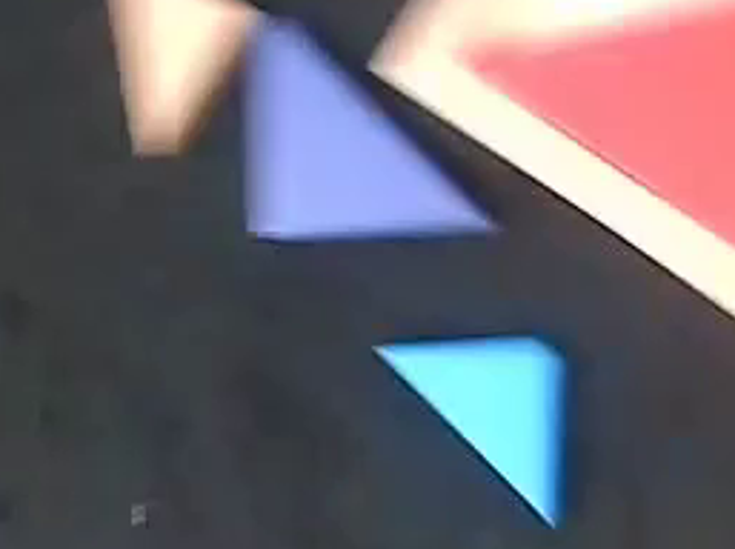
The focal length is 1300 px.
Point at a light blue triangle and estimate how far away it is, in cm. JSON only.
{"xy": [499, 404], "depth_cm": 25.6}
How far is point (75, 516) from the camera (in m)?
0.316
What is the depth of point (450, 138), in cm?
26.4
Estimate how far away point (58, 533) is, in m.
0.318
